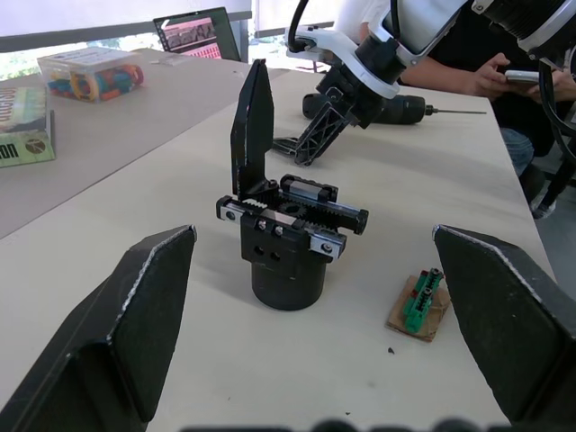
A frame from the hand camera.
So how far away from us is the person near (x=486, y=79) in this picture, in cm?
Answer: 74.2 centimetres
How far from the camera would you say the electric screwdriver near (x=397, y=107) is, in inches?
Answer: 19.8 inches
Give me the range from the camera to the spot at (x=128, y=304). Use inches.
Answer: 2.5 inches
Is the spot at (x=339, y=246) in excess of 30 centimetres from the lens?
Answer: No
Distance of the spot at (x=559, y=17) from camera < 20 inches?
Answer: Yes
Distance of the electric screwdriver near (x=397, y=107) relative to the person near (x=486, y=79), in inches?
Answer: 15.0 inches
